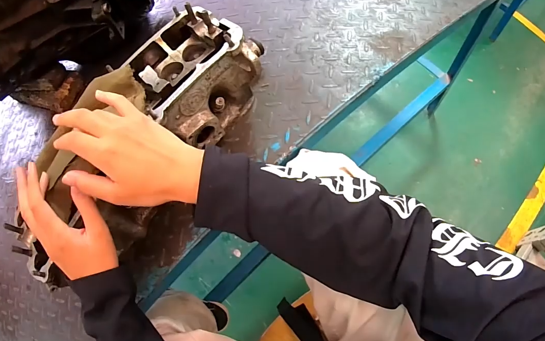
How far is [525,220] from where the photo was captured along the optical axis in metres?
0.925

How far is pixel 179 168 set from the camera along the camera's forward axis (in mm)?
277

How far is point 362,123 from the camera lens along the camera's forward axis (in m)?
1.184

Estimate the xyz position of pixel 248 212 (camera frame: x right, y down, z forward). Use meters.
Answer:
(-0.022, 0.037, 0.280)

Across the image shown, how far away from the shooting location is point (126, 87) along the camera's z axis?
1.125 ft

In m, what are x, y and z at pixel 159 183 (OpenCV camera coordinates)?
(-0.103, 0.009, 0.274)

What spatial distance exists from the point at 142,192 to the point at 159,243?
0.176 meters

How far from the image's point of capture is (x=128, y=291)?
0.943 ft

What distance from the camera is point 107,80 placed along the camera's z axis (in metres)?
0.333

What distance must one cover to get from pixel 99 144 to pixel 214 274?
0.918 metres

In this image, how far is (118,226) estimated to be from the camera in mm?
374

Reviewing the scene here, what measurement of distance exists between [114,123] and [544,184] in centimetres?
144.8

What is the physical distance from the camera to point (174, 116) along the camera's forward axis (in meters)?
0.359

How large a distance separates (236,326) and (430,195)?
881mm

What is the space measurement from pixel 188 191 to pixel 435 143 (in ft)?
3.642

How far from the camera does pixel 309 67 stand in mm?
482

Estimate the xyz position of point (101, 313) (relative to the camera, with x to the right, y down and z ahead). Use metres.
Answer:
(-0.181, 0.131, 0.261)
